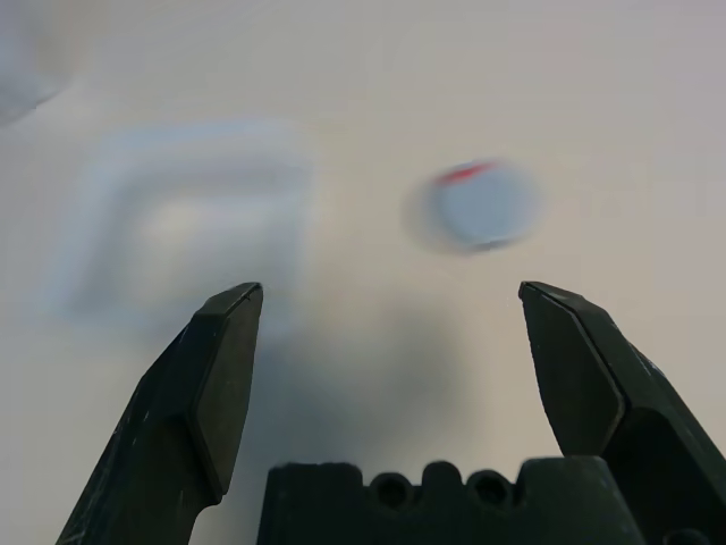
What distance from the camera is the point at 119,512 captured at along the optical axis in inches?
2.44

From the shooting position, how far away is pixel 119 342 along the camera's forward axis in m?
0.196

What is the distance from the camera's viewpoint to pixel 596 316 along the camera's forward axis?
9.6 cm

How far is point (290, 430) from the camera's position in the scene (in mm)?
165

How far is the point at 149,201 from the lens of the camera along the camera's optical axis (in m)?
0.234

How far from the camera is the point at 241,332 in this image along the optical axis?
10.6cm

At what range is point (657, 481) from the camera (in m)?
0.074

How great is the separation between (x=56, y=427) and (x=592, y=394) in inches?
7.83

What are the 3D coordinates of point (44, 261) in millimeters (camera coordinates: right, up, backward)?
(-161, 6, -229)

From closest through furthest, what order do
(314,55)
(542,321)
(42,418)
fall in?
(542,321) → (42,418) → (314,55)

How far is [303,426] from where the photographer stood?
0.165m

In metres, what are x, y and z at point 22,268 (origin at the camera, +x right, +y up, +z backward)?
(-0.173, 0.002, -0.230)

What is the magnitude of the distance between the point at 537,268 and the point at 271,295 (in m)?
0.110

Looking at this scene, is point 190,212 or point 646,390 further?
point 190,212

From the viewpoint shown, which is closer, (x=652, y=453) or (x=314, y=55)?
(x=652, y=453)

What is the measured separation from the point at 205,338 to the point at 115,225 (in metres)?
0.171

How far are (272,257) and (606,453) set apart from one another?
152mm

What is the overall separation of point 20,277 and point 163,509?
0.211 metres

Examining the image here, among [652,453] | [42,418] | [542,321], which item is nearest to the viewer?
[652,453]

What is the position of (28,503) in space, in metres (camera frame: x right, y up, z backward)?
(-0.125, -0.088, -0.170)

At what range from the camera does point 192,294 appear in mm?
200

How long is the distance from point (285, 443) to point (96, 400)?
0.280ft
